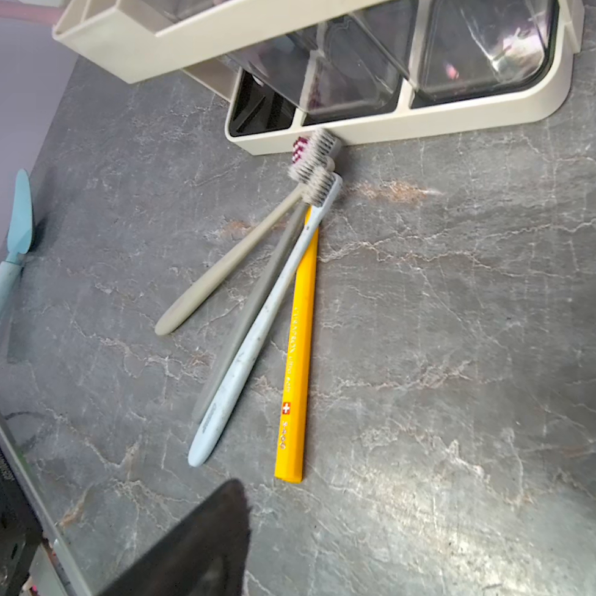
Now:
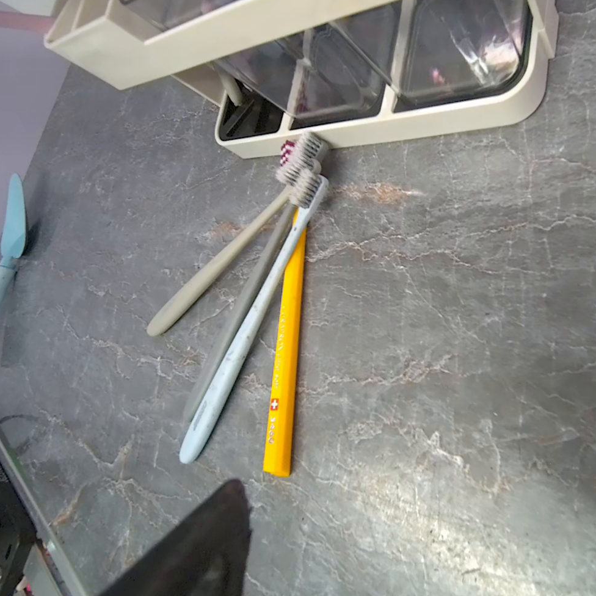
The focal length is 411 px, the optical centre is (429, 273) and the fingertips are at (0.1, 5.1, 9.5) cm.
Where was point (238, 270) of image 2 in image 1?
[249, 269]
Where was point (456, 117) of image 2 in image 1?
[476, 114]
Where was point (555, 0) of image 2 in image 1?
out of view
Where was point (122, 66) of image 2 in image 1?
[131, 58]
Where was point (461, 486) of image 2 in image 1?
[482, 498]
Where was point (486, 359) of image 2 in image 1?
[508, 365]
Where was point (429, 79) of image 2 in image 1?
[445, 75]
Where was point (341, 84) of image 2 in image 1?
[357, 78]
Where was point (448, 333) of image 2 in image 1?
[467, 338]
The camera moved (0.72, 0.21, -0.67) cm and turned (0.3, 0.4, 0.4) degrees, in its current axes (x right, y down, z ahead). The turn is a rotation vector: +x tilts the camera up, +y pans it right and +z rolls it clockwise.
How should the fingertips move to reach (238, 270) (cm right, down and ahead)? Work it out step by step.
Match in image 1: (249, 269)
Lens distortion: small
Without the rotation = (249, 269) rotated by (-0.3, -0.4, -0.4) degrees = (246, 272)
Shift in x = 246 - 238 = 8 px, too small to triangulate
Estimated depth ≈ 27.8 cm
Right of the camera = (x - centre x) · depth / focal length = (238 - 429) · 27.8 / 411 = -12.9 cm
Down from the camera = (y - centre y) · depth / focal length = (270 - 273) · 27.8 / 411 = -0.2 cm
From the fingertips = (right, down, depth) - fingertips = (-12.9, -0.2, 27.8) - (0.1, 5.1, 9.5) = (-13.0, -5.3, 18.3) cm
Would the fingertips close on that exact spot? no
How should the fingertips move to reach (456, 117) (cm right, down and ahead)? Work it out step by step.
Match in image 1: (476, 114)
Lens distortion: small
Without the rotation = (476, 114) rotated by (-0.3, -0.4, -0.4) degrees = (472, 116)
Shift in x = 472 - 456 = 16 px
Pixels from centre = 472 - 429 = 43 px
Depth = (focal length · move right - pixels from centre · move ahead) / shift = (411 · 0.72 - 43 · (-0.67)) / 16 = (295.92 - (-28.81)) / 16 = 324.73 / 16 = 20.3 cm
Right of the camera ≈ 1.3 cm
Down from the camera ≈ -7.2 cm
From the fingertips = (right, down, depth) - fingertips = (1.3, -7.2, 20.3) - (0.1, 5.1, 9.5) = (1.2, -12.3, 10.8) cm
Would the fingertips close on that exact spot? no
